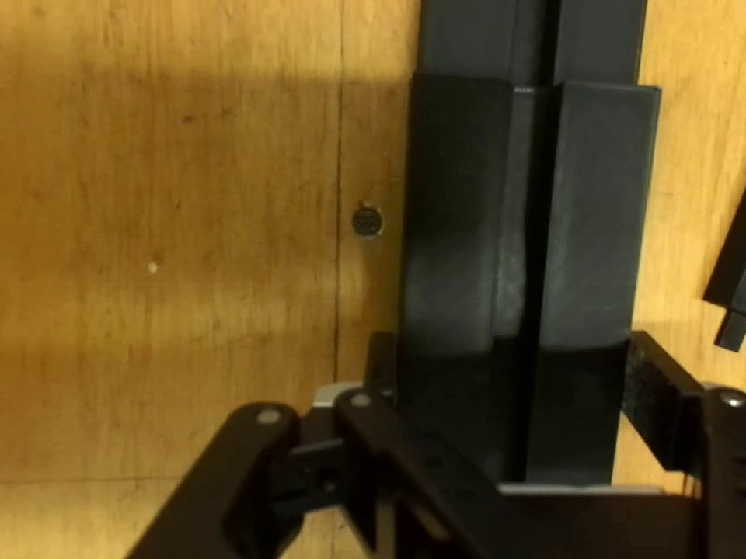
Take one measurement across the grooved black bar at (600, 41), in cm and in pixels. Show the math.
Real size ~ 2.3 cm
Endpoints: (557, 41), (641, 41)
Size in the image = 641 - 557 = 84 px
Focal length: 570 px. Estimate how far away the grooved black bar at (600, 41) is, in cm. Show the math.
Distance = focal length * real size / size in the image = 570 * 2.3 / 84 = 15.6 cm
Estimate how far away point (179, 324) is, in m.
0.17
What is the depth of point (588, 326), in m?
0.15
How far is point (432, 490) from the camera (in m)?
0.09
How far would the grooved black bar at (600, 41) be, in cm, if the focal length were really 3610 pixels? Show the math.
Distance = focal length * real size / size in the image = 3610 * 2.3 / 84 = 98.8 cm
